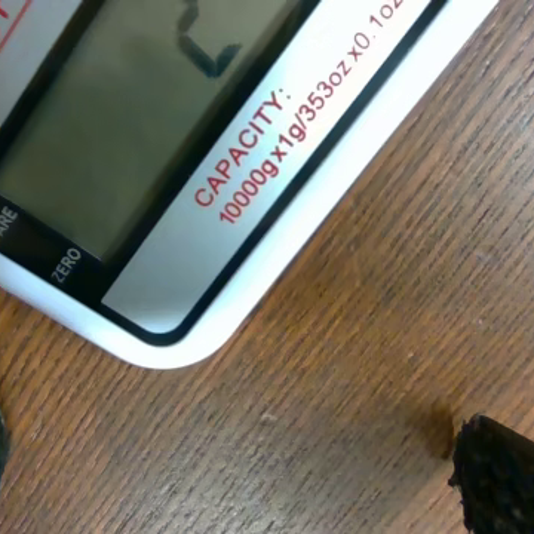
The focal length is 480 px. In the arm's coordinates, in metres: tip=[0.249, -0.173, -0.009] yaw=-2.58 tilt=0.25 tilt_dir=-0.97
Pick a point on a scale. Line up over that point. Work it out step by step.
Scale: pixel (117, 146)
Going straight down, the gripper lands at: (235, 427)
Error right in the picture ~ -0.016 m
Error up in the picture ~ 0.055 m
Picture right, in the arm's axes = (cos(yaw), sin(yaw)) = (cos(-2.58), sin(-2.58)) = (-0.846, -0.533)
Picture up, in the arm's axes = (-sin(yaw), cos(yaw)) = (0.533, -0.846)
Move = error right * picture right + error up * picture up = -0.016 * (-0.846, -0.533) + 0.055 * (0.533, -0.846) = (0.043, -0.038) m
New position = tip + move = (0.249, -0.173) + (0.043, -0.038) = (0.292, -0.211) m
Length of the move = sqrt(0.043**2 + (-0.038)**2) = 0.057 m
Already lined up (within 0.02 m)? 0.057 >= 0.02, so no
